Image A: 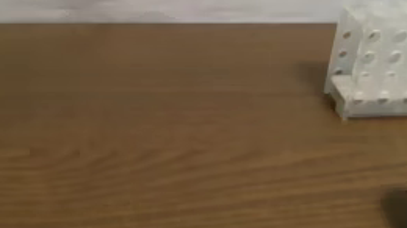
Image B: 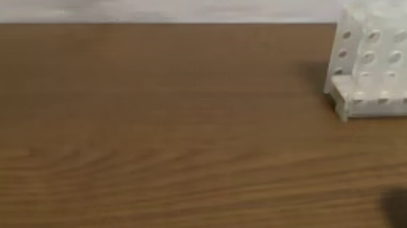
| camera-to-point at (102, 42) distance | 581 mm |
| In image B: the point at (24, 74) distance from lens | 507 mm |
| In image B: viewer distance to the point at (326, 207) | 379 mm |
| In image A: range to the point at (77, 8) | 620 mm |
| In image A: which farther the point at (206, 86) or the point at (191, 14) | the point at (191, 14) |
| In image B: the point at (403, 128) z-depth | 472 mm |
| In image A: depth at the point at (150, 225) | 346 mm |
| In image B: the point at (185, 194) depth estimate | 375 mm |
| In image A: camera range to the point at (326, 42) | 612 mm |
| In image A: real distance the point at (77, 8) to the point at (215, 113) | 262 mm |
